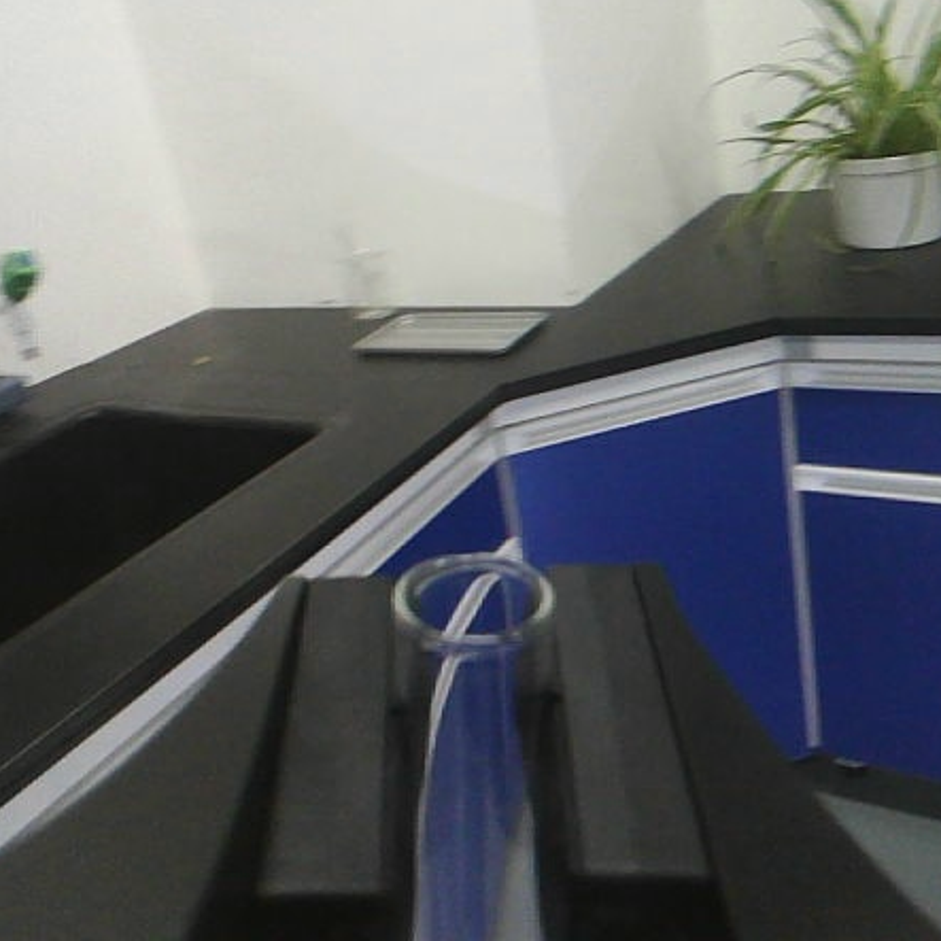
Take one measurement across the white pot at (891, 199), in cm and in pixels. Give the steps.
Real size ~ 12.5 cm
Endpoints: (887, 158), (896, 246)
Size in pixels = sqrt((896 - 887)**2 + (246 - 158)**2) = 88 px
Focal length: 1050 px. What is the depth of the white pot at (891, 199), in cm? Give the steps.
Distance from the camera = focal length * real size / size in pixels = 1050 * 12.5 / 88 = 149.1 cm
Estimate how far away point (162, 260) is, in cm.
173.5
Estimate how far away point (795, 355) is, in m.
1.302
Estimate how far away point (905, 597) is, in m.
1.362
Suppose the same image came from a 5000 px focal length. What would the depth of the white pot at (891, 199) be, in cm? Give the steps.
Distance from the camera = focal length * real size / size in pixels = 5000 * 12.5 / 88 = 710.2 cm
